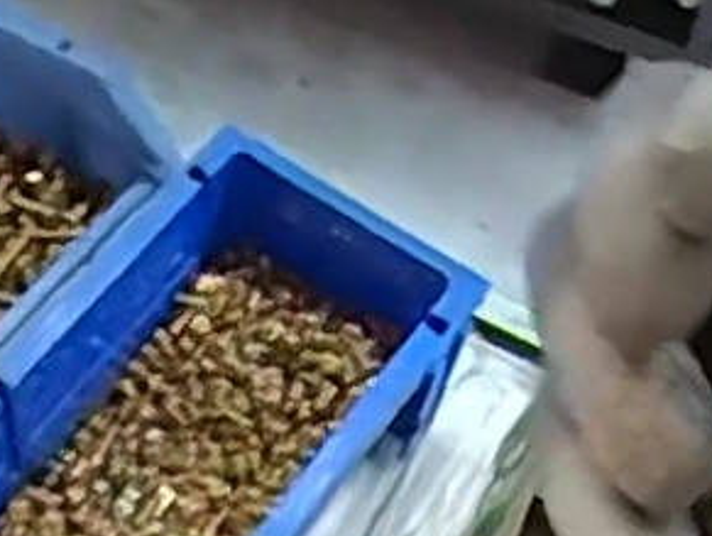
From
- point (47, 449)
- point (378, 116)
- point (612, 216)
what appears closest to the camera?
point (612, 216)

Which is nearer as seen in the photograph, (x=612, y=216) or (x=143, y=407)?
(x=612, y=216)

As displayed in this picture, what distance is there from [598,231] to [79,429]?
288mm

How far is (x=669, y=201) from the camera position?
20.7 cm

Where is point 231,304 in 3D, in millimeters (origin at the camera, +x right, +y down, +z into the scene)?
(-42, 12, 493)

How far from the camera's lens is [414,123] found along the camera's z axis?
0.623 meters

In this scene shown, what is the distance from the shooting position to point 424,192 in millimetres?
614

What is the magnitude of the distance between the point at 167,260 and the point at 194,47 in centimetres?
19.9

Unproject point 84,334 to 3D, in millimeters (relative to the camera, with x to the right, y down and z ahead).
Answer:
(-89, 22, 486)

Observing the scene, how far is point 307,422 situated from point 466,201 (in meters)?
0.167

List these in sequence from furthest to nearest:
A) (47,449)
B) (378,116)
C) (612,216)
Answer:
(378,116) → (47,449) → (612,216)

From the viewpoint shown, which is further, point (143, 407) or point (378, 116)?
point (378, 116)

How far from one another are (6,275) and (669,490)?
33.0 cm

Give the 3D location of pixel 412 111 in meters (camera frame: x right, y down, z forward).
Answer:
(0.024, -0.066, 0.627)

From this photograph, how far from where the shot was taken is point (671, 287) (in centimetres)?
21.1

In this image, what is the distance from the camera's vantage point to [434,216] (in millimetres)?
609

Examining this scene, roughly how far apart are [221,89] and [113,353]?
0.192 m

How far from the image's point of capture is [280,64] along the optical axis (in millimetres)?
650

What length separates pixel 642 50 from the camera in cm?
59.4

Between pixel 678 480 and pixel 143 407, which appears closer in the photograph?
pixel 678 480

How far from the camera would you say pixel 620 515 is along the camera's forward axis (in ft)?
0.725

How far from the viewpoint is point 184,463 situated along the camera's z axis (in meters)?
0.467

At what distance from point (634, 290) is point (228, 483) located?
264 mm
